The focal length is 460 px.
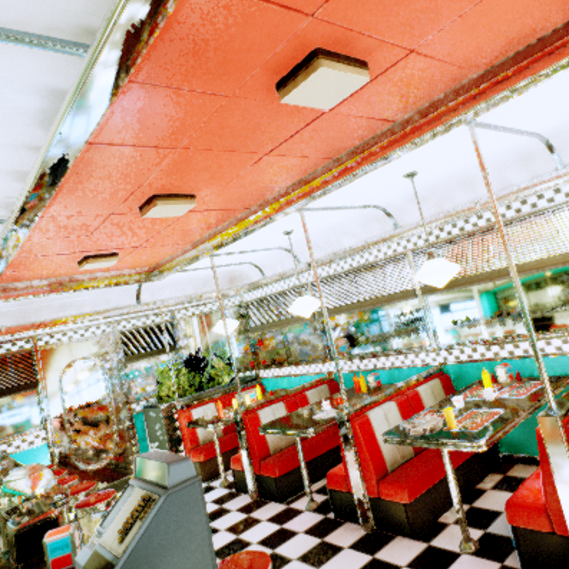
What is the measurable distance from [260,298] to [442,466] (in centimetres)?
459

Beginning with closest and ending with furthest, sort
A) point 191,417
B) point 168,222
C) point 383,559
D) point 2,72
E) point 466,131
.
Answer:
point 2,72 → point 466,131 → point 383,559 → point 168,222 → point 191,417

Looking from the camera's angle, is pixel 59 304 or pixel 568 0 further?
pixel 59 304

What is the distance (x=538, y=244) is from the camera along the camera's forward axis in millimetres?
4208

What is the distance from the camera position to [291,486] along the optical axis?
5.72 meters

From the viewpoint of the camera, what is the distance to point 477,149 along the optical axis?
9.82ft

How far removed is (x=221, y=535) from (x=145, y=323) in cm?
433

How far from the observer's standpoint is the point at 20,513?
264 centimetres

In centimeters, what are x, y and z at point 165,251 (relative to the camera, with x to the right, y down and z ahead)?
(-145, -44, 593)

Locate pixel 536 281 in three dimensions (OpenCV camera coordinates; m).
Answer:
(2.53, -0.03, 4.34)

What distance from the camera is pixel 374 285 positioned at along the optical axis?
6.03 meters

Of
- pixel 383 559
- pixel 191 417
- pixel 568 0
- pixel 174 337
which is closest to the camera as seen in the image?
pixel 568 0

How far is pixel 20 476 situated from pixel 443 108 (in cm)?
318

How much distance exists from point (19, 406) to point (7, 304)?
74.8 inches

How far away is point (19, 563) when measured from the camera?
2605 mm

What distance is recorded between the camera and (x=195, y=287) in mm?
8025

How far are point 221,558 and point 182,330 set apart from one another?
15.9 feet

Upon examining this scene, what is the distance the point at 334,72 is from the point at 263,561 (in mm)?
2589

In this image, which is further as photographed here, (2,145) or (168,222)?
(168,222)

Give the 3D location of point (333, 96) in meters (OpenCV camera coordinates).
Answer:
(0.26, -0.98, 2.30)

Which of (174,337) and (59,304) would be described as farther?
(174,337)

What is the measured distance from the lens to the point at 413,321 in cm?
567

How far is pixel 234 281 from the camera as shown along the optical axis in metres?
8.40
